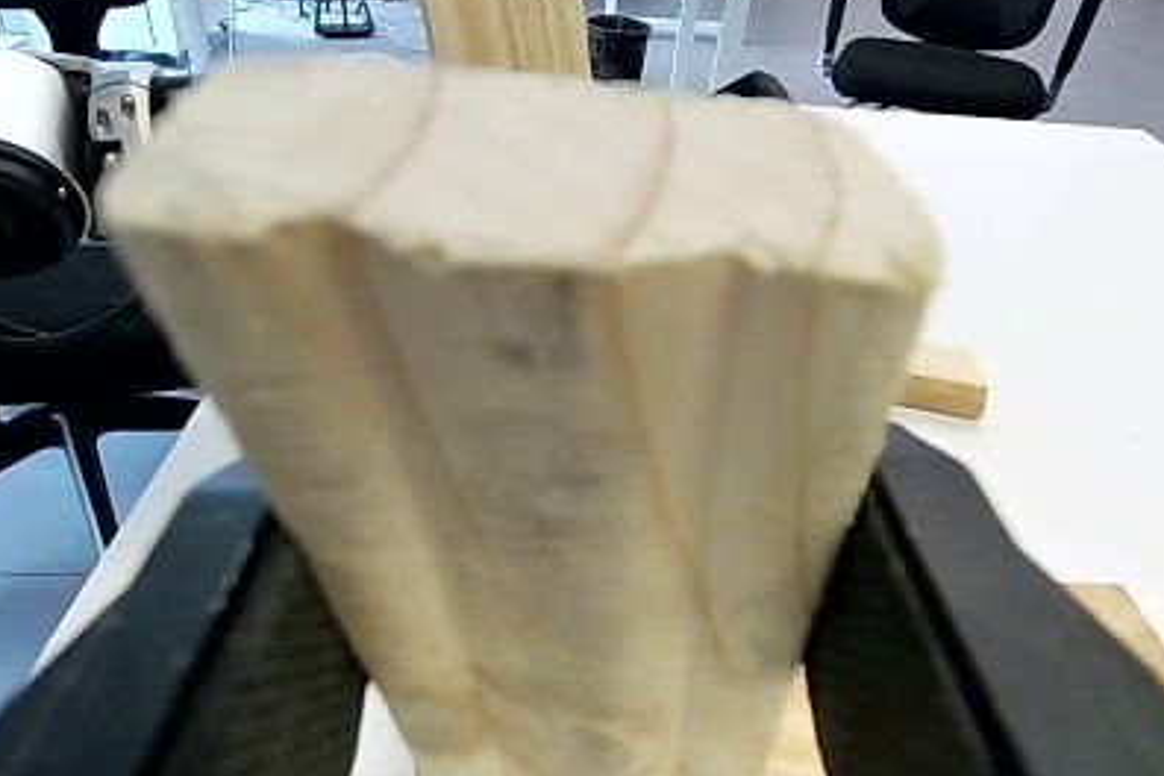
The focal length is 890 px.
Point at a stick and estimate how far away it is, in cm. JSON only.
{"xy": [489, 451], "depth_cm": 6.1}
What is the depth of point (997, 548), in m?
0.066
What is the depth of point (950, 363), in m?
0.381
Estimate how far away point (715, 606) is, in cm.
7.2
